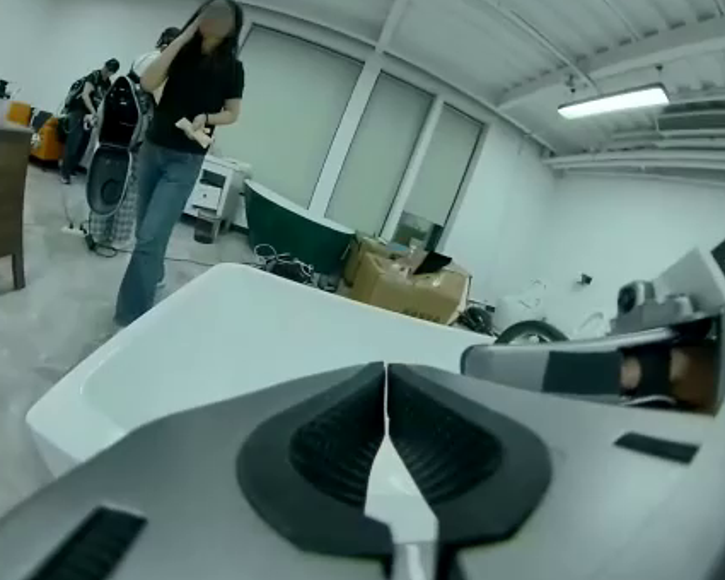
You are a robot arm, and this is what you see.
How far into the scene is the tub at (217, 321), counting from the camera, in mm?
738
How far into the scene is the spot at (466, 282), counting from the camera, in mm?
2157
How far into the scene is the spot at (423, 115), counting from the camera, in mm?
2899
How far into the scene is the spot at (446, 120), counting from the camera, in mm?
2927
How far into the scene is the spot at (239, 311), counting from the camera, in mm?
844
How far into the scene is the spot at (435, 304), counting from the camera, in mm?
2093
